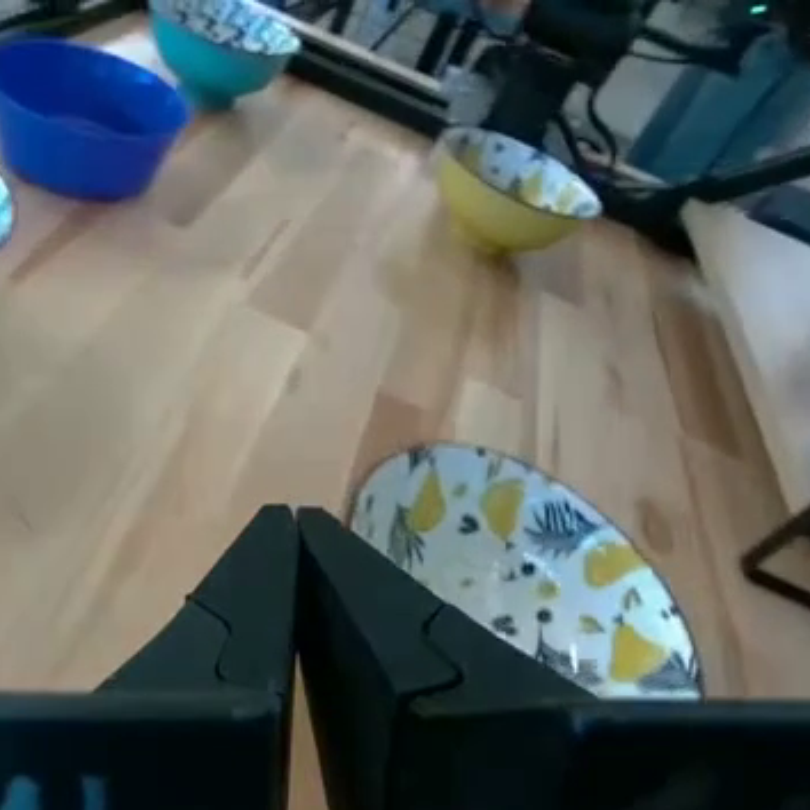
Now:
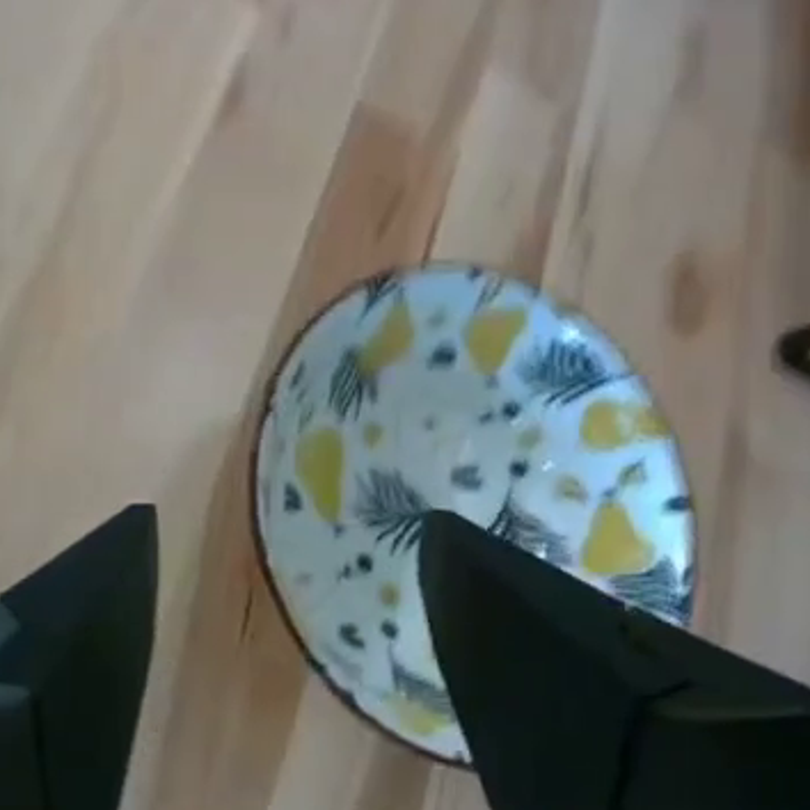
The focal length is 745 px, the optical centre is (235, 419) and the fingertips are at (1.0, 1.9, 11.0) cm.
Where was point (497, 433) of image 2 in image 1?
[521, 587]
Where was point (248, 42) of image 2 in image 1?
[300, 352]
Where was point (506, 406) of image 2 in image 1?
[523, 564]
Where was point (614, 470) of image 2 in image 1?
[616, 599]
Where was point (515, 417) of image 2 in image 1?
[532, 573]
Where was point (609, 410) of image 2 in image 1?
[601, 553]
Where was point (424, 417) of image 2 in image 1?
[463, 576]
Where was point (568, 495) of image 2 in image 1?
[588, 631]
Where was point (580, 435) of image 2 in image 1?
[584, 579]
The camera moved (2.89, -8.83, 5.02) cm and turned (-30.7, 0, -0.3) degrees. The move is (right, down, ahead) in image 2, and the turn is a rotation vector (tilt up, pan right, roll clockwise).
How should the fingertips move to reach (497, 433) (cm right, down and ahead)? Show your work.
Match in image 1: (521, 587)
Lens distortion: small
With the camera's turn undone = (521, 587) rotated by (30.7, 0, 0.3) degrees = (528, 179)
Shift in y = 179 − 433 = -254 px
Pixels from centre = 179 − 419 = -240 px
Depth = (focal length × move down − pixels from centre × move ahead) / shift = (745 × (-8.83) − (-240) × 5.02) / (-254) = (-6578.35 − (-1204.8)) / (-254) = -5373.55 / (-254) = 21.2 cm
Right of the camera = (x − centre x) × depth / focal length = (497 − 235) × 21.2 / 745 = 7.5 cm
Down from the camera = (y − centre y) × depth / focal length = (433 − 419) × 21.2 / 745 = 0.4 cm
From the fingertips = (right, down, depth) − fingertips = (7.5, 0.4, 21.2) − (1.0, 1.9, 11.0) = (6.5, -1.5, 10.2) cm
Would the fingertips close on that exact spot? no
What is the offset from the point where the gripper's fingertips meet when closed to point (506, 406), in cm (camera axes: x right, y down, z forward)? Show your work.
Match in image 1: (523, 564)
Lens distortion: small
With the camera's turn undone = (523, 564) rotated by (30.7, 0, 0.3) degrees = (535, 154)
Shift in y = 154 − 406 = -252 px
Pixels from centre = 154 − 419 = -265 px
Depth = (focal length × move down − pixels from centre × move ahead) / shift = (745 × (-8.83) − (-265) × 5.02) / (-252) = (-6578.35 − (-1330.3)) / (-252) = -5248.05 / (-252) = 20.8 cm
Right of the camera = (x − centre x) × depth / focal length = (506 − 235) × 20.8 / 745 = 7.6 cm
Down from the camera = (y − centre y) × depth / focal length = (406 − 419) × 20.8 / 745 = -0.4 cm
From the fingertips = (right, down, depth) − fingertips = (7.6, -0.4, 20.8) − (1.0, 1.9, 11.0) = (6.6, -2.3, 9.8) cm
Would the fingertips close on that exact spot? no
